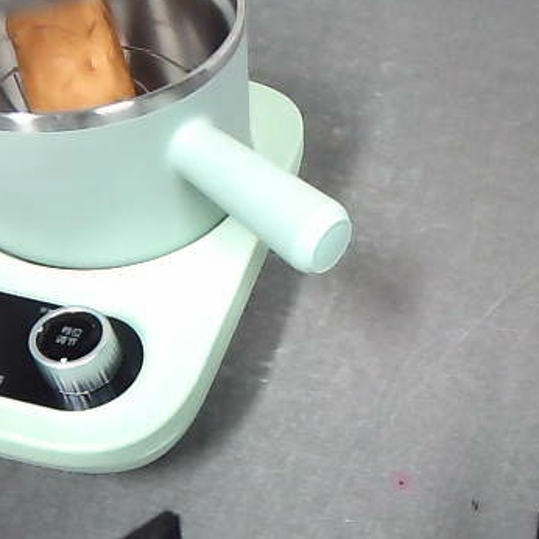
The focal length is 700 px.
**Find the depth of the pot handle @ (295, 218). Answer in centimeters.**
27.6 centimeters

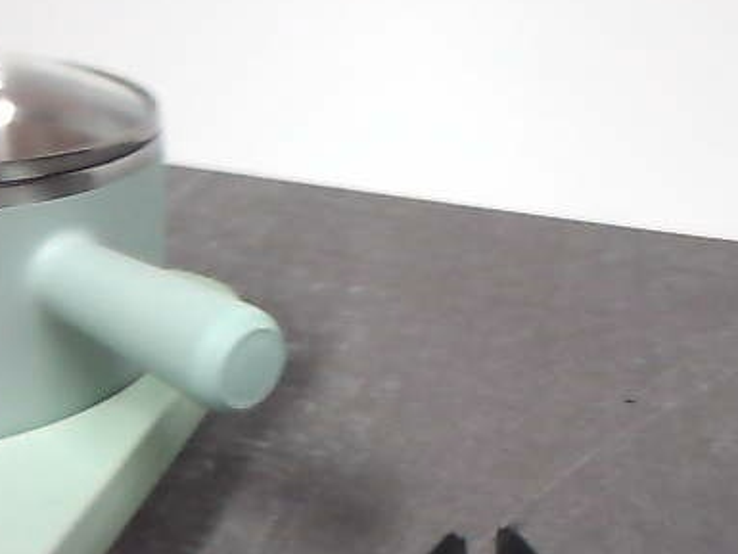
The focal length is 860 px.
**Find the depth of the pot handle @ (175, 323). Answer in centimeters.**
24.4 centimeters

